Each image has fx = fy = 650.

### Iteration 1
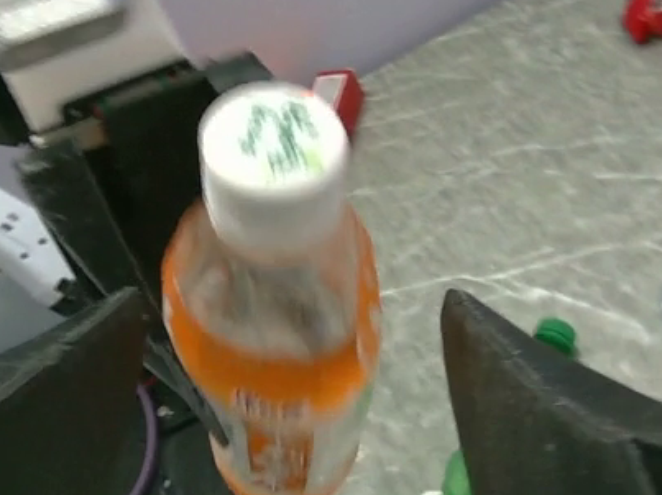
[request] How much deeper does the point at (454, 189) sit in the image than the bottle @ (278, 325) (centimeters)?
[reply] 48.5 cm
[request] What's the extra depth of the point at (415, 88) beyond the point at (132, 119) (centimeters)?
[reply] 53.6 cm
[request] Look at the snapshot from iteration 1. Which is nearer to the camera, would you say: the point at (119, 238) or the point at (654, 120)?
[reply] The point at (119, 238)

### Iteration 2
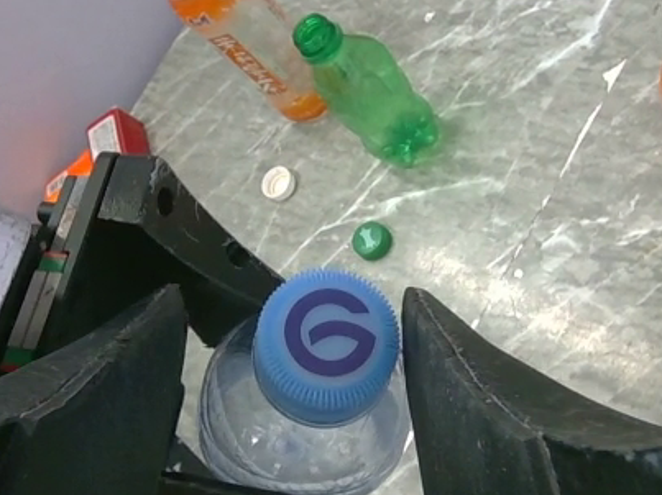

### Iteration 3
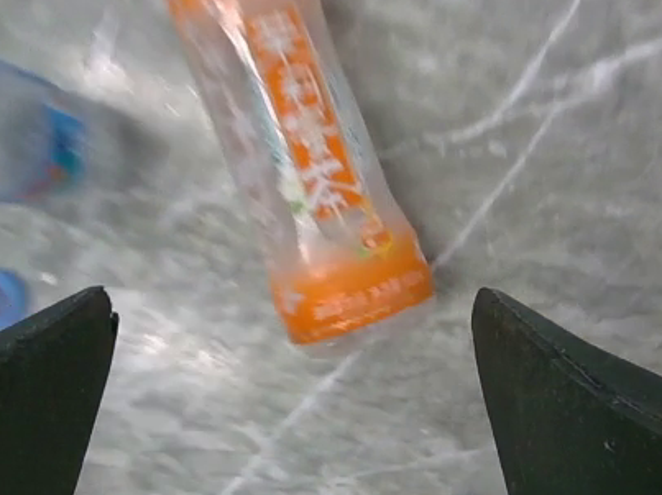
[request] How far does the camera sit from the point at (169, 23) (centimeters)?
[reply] 31.2 cm
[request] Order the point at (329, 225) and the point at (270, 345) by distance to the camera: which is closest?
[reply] The point at (329, 225)
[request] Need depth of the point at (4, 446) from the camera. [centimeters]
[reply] 9.8 cm
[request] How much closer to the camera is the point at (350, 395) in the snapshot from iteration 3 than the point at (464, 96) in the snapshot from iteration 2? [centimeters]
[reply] 21.6 cm
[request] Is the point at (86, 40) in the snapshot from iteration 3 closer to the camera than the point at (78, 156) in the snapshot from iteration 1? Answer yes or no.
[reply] No
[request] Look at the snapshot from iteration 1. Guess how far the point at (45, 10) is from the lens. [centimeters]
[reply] 17.1 cm
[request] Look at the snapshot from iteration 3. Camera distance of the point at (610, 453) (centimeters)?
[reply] 8.0 cm
